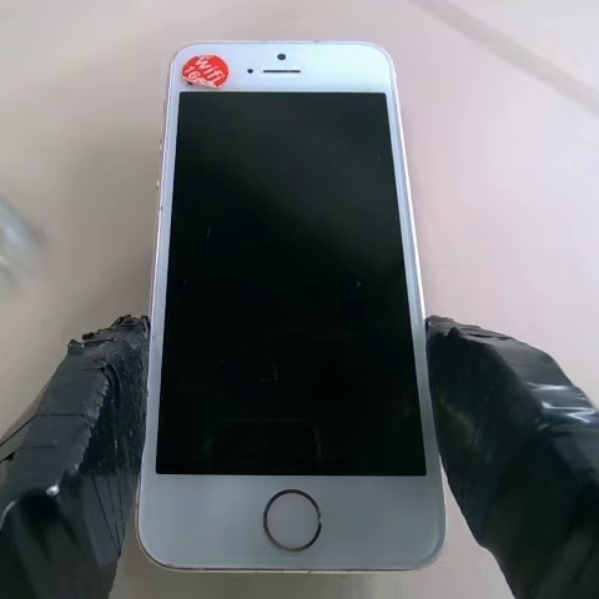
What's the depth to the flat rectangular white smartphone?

9.7cm

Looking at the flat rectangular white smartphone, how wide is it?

5.3cm

